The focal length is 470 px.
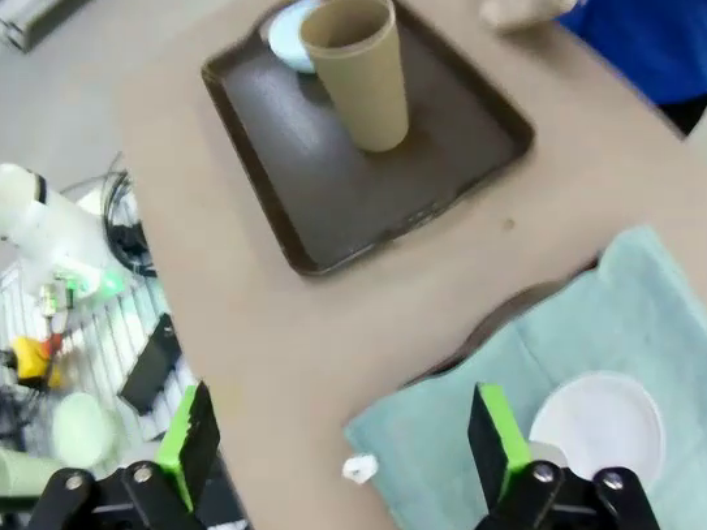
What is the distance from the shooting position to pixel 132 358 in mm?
659

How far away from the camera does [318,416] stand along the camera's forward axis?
425mm

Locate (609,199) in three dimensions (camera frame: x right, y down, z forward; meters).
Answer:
(0.261, -0.065, 0.429)

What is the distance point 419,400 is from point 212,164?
1.255 feet

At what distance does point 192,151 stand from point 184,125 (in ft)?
0.183

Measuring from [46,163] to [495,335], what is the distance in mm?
2462

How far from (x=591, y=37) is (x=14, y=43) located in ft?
13.474

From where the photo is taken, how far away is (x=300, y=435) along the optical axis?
422 mm

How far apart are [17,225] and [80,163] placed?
1688mm

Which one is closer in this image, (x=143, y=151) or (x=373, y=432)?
(x=373, y=432)

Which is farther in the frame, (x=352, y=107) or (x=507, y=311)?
(x=352, y=107)

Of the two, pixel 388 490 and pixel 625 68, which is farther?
pixel 625 68

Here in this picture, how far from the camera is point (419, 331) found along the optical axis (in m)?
0.433

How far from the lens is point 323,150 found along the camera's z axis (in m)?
0.528

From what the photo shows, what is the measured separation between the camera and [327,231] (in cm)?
48.9

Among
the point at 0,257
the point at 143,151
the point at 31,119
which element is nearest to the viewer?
the point at 143,151

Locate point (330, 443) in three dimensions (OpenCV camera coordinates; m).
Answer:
(-0.021, 0.164, 0.413)

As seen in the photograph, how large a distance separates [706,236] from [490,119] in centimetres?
26.8

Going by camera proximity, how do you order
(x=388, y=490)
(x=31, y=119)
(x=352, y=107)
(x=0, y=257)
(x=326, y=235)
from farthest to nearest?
(x=31, y=119)
(x=0, y=257)
(x=326, y=235)
(x=352, y=107)
(x=388, y=490)

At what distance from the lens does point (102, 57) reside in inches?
90.05

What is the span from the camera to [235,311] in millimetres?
486

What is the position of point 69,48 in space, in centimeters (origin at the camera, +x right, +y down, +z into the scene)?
(-185.1, -142.1, 247.4)

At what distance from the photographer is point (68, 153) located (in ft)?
6.652
